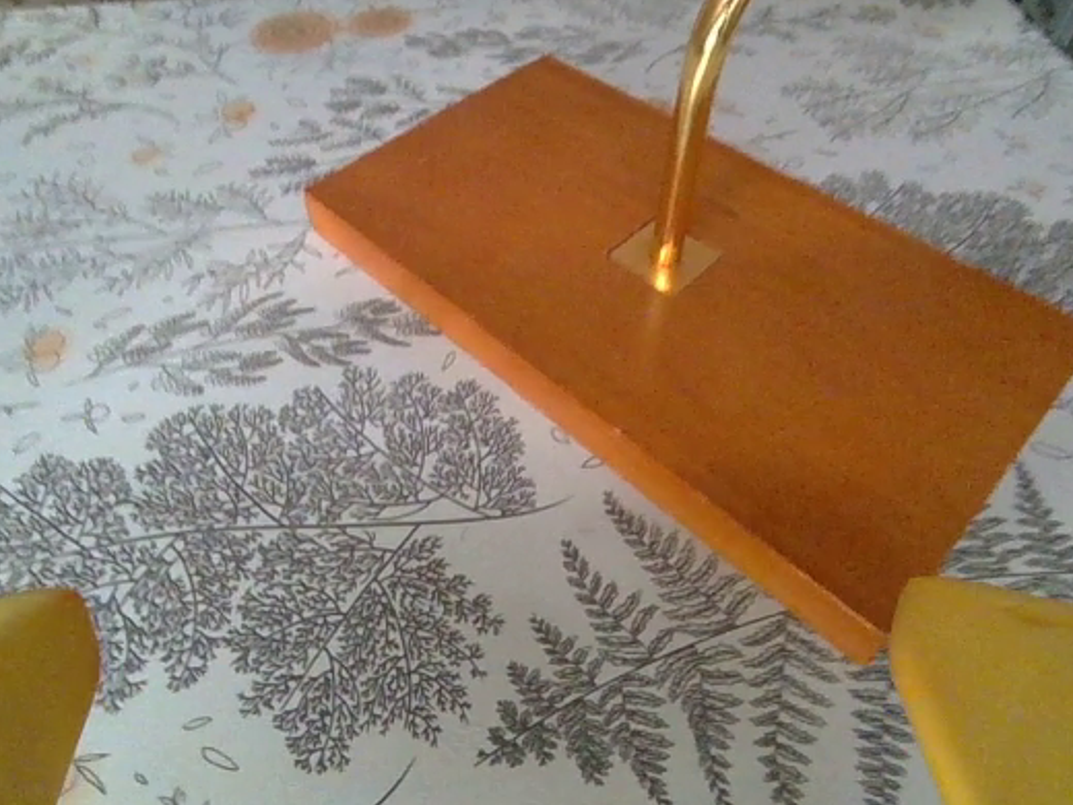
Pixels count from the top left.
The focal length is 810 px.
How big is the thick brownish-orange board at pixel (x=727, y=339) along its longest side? 21.0 cm
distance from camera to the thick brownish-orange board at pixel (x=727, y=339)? 22.5 cm
